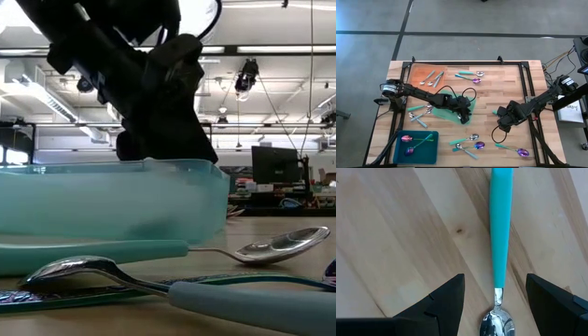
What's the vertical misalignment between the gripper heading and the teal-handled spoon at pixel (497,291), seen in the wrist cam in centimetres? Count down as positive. +4.0
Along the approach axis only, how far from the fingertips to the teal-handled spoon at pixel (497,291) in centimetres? 5.4
